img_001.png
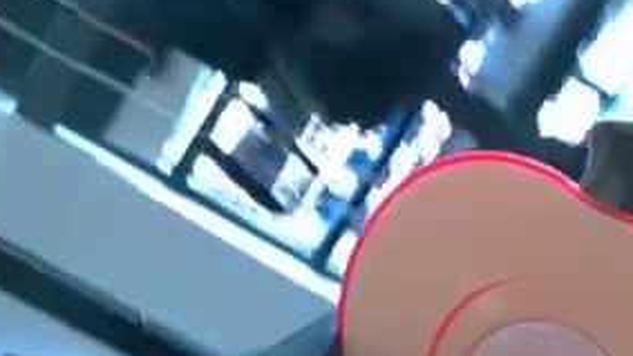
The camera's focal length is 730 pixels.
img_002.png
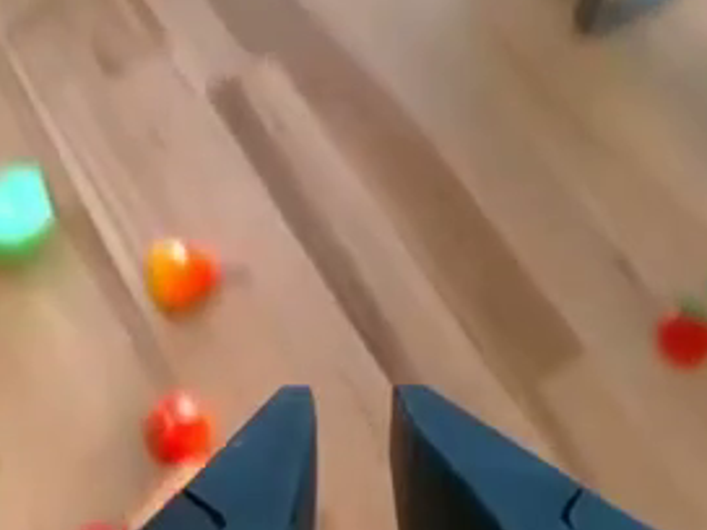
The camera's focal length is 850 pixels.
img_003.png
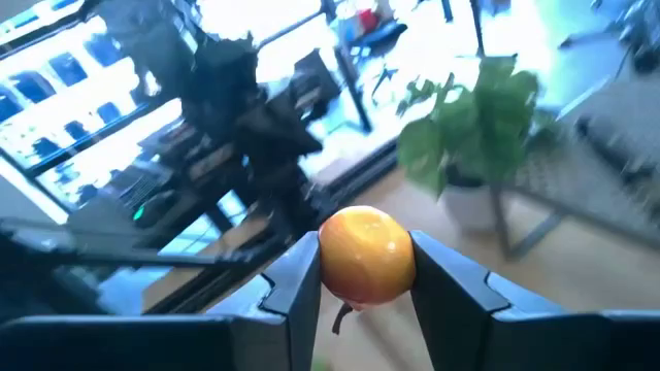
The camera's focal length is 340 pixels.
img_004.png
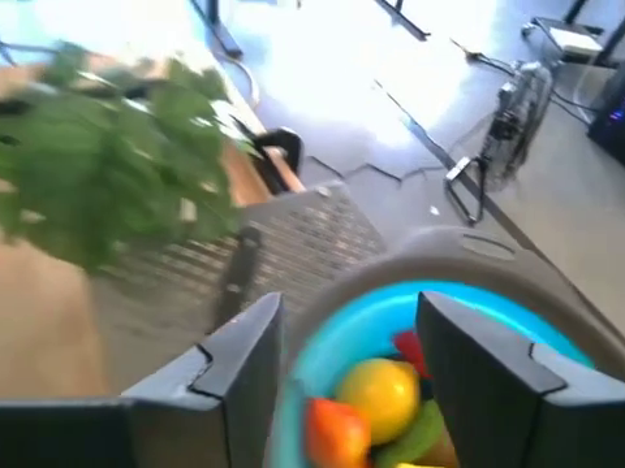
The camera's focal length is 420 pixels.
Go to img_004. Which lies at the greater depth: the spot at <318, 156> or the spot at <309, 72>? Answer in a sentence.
The spot at <309, 72> is further away.
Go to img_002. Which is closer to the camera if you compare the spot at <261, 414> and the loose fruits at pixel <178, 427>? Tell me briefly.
Closer: the spot at <261, 414>
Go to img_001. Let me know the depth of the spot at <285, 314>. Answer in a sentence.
It's roughly 12.1 ft from the lens.
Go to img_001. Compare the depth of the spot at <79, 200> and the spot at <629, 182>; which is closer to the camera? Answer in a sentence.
The spot at <629, 182> is the nearer one.
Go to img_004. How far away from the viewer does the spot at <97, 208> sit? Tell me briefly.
About 0.9 ft.
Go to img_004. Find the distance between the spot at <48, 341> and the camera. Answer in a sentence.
It's roughly 1.2 ft from the lens.
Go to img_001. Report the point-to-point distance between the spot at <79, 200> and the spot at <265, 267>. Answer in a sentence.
They're about 2.8 ft apart.
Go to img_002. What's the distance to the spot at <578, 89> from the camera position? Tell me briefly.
Around 1.5 ft.
